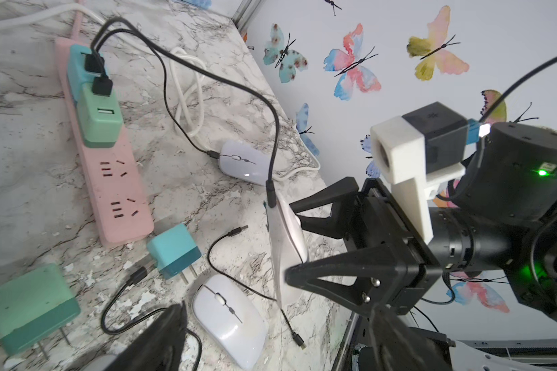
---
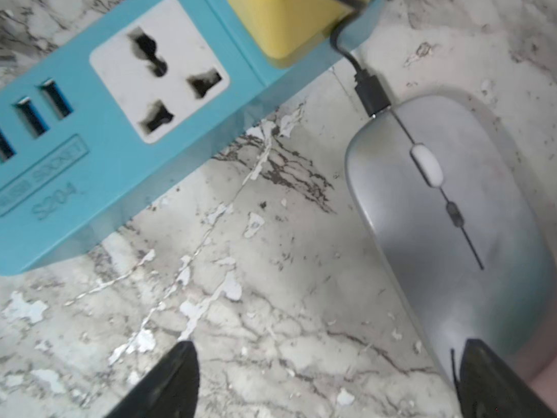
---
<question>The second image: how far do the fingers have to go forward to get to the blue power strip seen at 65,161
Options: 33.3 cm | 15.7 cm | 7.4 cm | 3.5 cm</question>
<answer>3.5 cm</answer>
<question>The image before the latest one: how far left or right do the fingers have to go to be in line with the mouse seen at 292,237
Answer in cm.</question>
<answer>1.3 cm right</answer>
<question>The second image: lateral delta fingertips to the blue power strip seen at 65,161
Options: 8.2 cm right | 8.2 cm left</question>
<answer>8.2 cm left</answer>
